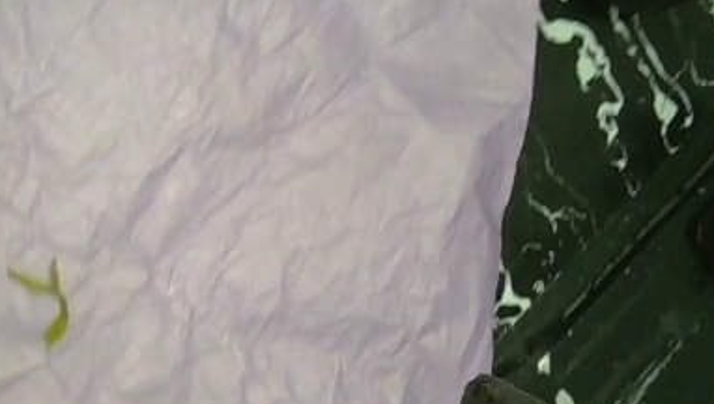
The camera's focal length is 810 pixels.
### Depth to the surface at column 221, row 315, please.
around 15.4 in

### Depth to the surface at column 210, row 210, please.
around 15.4 in

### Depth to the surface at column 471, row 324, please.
around 17.9 in

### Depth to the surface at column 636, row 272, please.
around 20.3 in

